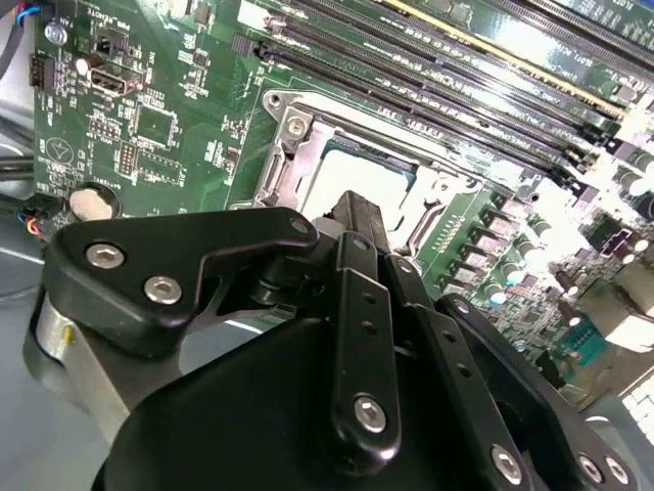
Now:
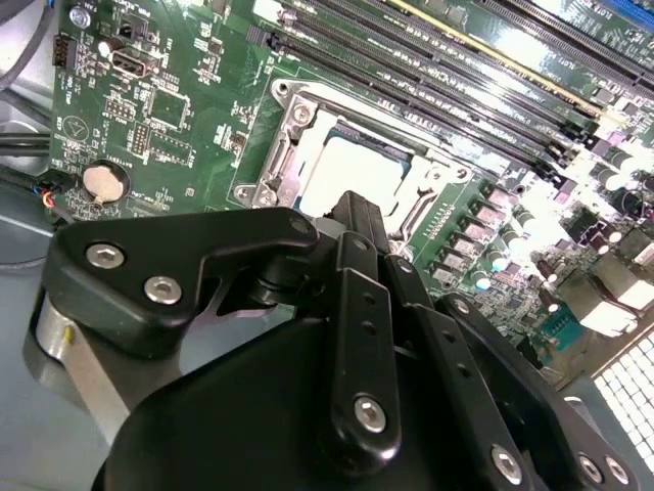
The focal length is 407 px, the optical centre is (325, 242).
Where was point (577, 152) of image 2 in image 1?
[597, 156]
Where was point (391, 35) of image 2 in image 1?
[390, 38]
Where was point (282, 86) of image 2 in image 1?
[274, 97]
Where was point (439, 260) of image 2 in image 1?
[450, 274]
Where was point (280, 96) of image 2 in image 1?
[272, 108]
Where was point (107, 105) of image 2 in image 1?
[91, 125]
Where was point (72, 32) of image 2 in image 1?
[49, 49]
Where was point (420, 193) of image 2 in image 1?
[427, 206]
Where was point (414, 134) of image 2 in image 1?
[418, 145]
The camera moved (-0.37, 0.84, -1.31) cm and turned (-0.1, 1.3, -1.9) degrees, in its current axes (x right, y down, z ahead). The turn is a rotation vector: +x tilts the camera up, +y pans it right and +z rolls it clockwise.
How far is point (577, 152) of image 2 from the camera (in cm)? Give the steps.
In image 1: (597, 156)
Lens distortion: small
Without the rotation = (597, 156) rotated by (0.1, -1.3, 1.9) degrees = (587, 165)
Parallax in y = 165 - 152 = 13 px
Pixels from centre = 165 - 242 = -77 px
Depth = (focal length * move down - pixels from centre * move ahead) / parallax = (407 * 0.84 - (-77) * (-1.31)) / 13 = (341.88 - 100.87) / 13 = 241.01 / 13 = 18.5 cm
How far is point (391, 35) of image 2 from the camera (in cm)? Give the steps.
In image 1: (390, 38)
Lens distortion: small
Without the rotation = (390, 38) rotated by (0.1, -1.3, 1.9) degrees = (387, 40)
Parallax in y = 40 - 35 = 5 px, too small to triangulate
Depth by eye ≈ 16.6 cm
